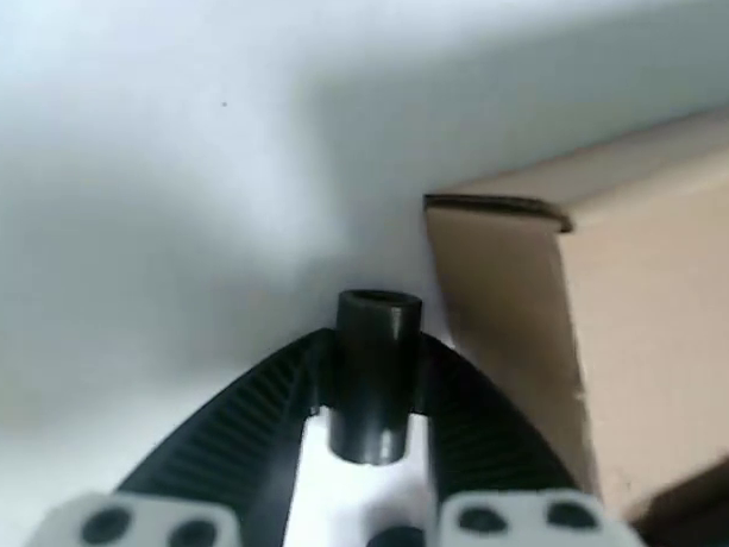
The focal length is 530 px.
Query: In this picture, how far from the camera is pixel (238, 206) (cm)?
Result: 13.9
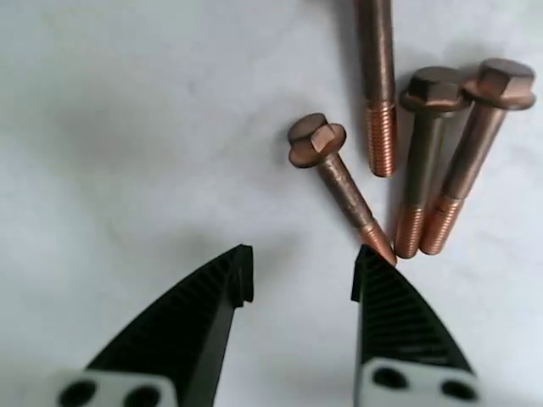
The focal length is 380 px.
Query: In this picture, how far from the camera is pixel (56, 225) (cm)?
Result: 17.7
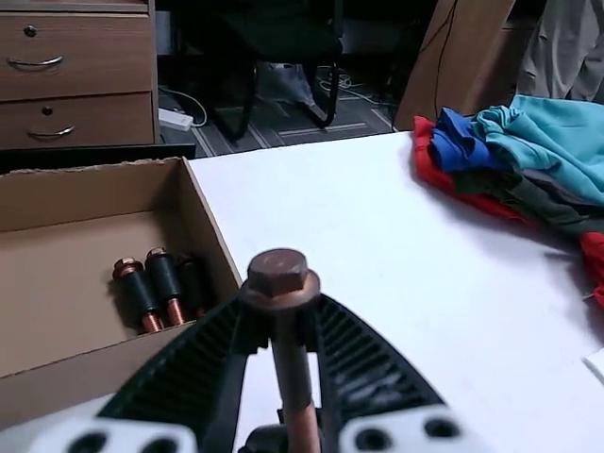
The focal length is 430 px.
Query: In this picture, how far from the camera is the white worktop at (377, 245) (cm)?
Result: 39.0
